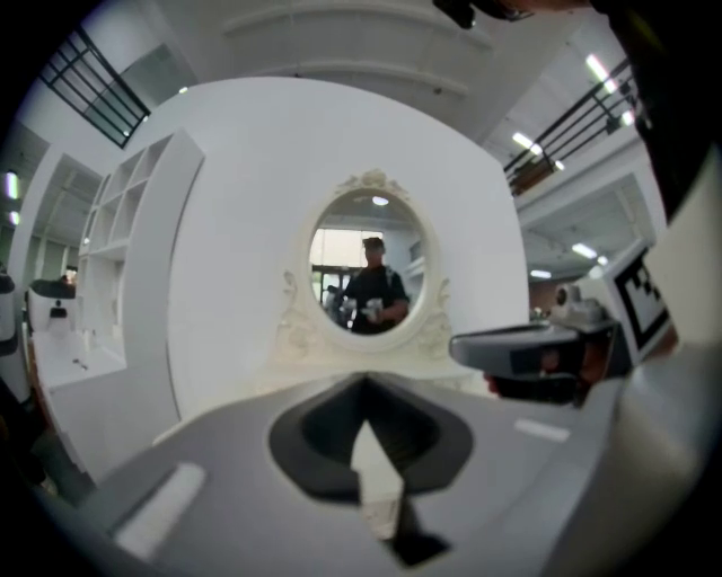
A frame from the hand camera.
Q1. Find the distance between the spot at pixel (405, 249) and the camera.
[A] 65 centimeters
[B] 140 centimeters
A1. A

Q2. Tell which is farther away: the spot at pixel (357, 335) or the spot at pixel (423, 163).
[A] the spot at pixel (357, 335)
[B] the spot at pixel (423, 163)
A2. B

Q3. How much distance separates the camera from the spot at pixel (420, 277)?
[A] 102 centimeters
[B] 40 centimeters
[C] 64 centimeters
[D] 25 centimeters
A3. C

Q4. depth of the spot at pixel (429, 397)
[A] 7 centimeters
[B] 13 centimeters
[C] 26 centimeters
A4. A

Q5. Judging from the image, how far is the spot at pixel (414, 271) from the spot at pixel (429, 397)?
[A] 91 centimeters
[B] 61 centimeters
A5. B

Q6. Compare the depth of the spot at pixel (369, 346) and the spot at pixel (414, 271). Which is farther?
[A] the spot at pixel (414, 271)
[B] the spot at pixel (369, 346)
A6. A

